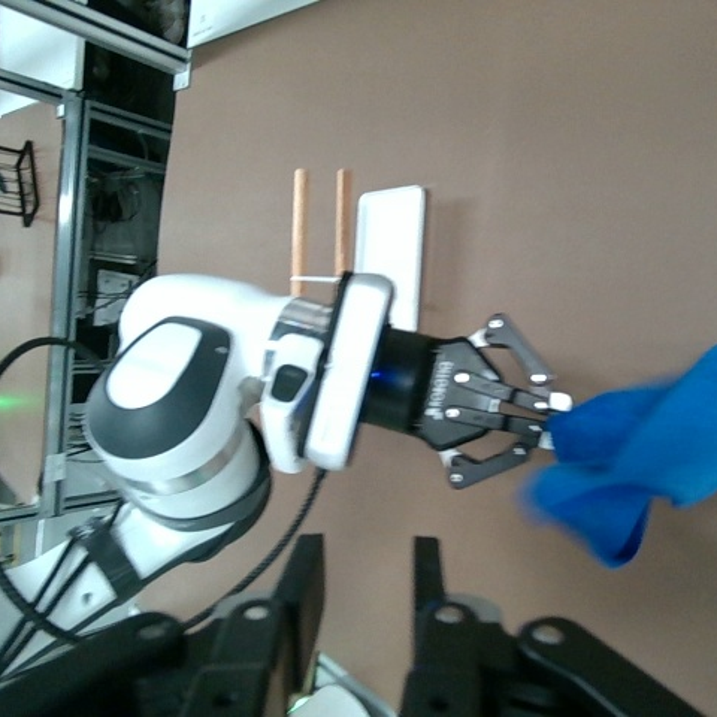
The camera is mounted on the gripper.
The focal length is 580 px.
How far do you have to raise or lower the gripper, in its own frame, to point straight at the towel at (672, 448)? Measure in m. down 0.026 meters
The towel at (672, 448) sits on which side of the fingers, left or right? right
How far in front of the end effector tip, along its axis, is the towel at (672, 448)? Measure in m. 0.224 meters
